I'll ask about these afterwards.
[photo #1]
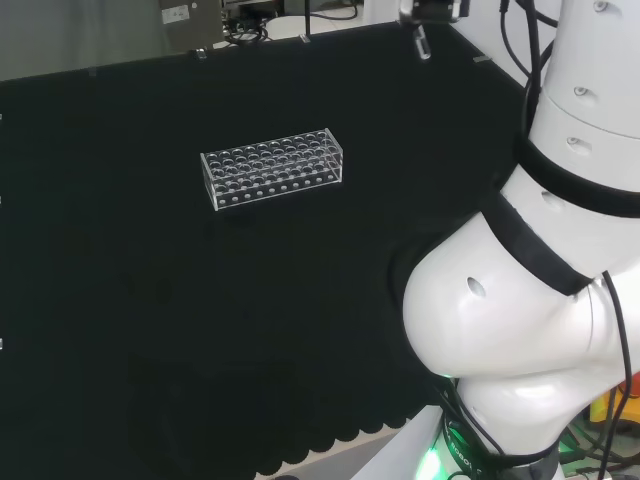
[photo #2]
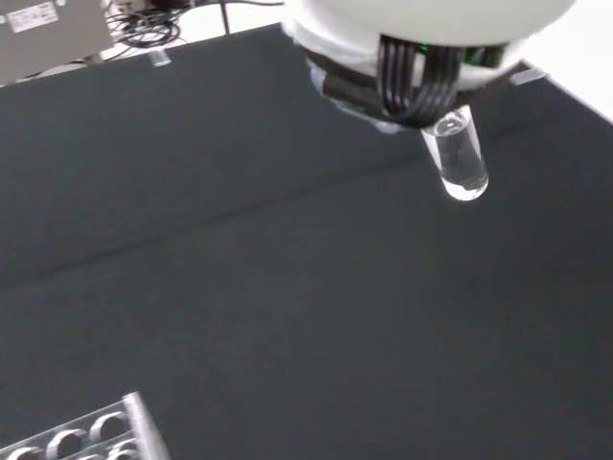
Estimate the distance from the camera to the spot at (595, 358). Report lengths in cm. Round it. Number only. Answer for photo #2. 44
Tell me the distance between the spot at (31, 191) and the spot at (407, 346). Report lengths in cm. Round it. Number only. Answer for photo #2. 39
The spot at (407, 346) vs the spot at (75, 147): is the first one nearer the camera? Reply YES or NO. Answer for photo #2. YES
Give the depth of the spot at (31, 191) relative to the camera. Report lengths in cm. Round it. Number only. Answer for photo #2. 58
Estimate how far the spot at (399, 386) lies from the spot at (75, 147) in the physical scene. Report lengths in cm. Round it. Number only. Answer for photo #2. 43
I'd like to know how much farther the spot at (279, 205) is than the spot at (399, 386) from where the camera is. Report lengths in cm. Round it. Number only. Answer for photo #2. 14
